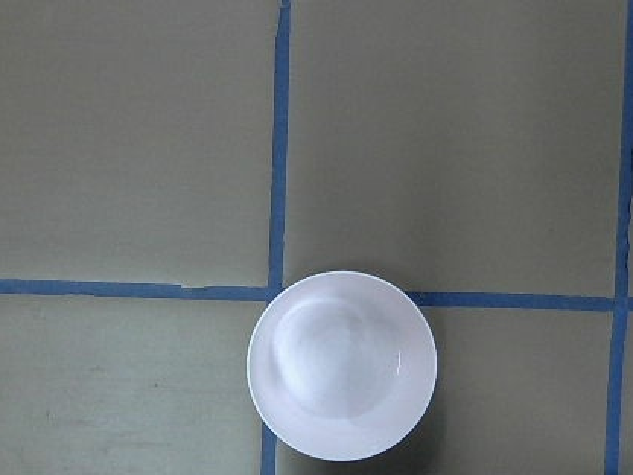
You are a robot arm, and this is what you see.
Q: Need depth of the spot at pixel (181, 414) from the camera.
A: 478mm
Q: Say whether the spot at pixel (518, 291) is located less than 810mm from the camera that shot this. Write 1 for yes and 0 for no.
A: 1
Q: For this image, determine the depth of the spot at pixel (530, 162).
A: 491mm
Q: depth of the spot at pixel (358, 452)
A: 440mm
